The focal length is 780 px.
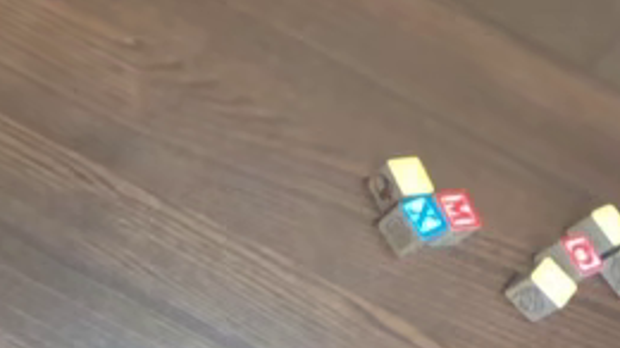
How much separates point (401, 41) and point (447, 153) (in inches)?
4.71

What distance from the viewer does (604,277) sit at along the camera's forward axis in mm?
676

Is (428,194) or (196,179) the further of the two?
(428,194)

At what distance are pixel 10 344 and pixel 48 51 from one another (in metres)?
0.220

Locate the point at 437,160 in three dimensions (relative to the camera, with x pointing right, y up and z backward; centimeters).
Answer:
(10.0, 1.1, -66.3)

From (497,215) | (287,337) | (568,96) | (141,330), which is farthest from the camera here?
(568,96)

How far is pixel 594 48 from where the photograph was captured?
0.815 metres

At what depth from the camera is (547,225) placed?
26.83 inches

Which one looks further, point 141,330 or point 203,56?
point 203,56

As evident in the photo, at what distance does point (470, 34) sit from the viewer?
78.1 centimetres

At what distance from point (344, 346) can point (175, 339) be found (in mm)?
118

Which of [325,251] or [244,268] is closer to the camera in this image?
[244,268]

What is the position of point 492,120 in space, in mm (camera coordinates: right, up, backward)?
(155, 47, -723)

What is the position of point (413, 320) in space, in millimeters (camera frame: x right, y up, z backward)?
(69, -101, -563)

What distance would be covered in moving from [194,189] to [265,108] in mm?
106

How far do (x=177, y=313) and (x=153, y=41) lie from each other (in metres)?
0.221

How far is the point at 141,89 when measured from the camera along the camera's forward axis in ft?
1.822

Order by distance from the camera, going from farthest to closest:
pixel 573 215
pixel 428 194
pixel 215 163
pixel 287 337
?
pixel 573 215
pixel 428 194
pixel 215 163
pixel 287 337

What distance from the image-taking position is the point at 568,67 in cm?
82.6

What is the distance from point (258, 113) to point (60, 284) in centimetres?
21.7

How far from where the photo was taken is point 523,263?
2.120 ft

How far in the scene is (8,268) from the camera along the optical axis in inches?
17.15

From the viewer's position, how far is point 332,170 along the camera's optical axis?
1.973ft
